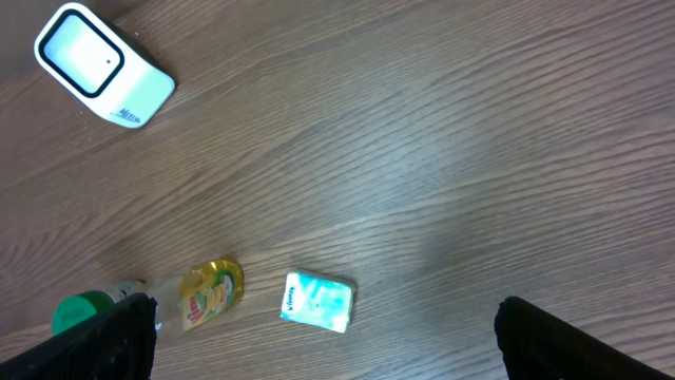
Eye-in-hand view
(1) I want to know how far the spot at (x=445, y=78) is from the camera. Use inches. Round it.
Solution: 15 in or so.
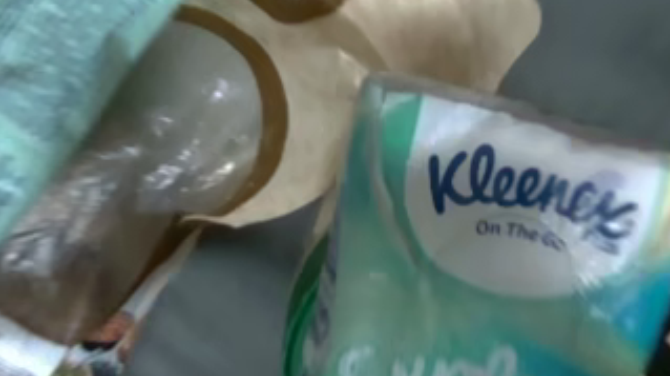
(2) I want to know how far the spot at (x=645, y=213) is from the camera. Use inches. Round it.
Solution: 3 in or so.
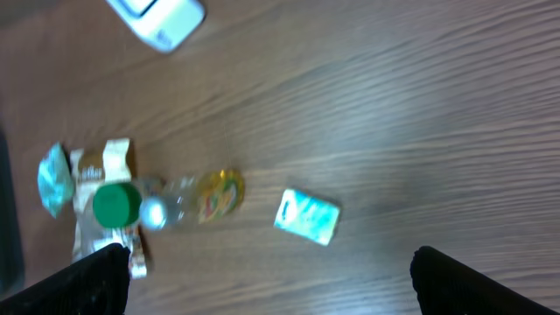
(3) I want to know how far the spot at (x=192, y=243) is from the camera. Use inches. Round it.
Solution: 17 in or so.
